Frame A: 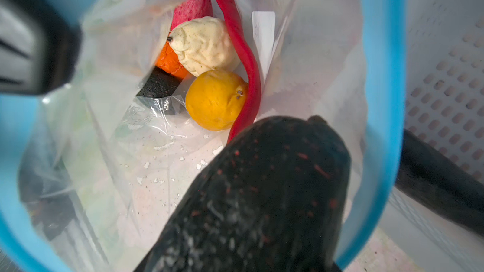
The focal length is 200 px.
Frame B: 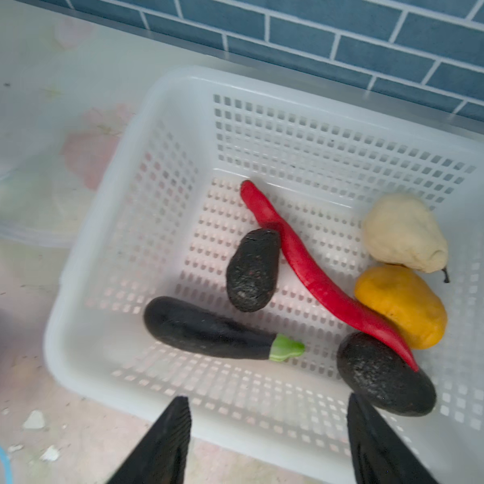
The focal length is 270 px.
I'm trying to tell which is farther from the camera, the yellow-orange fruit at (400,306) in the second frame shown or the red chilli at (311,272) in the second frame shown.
It would be the red chilli.
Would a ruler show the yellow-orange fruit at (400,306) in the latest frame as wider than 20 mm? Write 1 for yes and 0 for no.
1
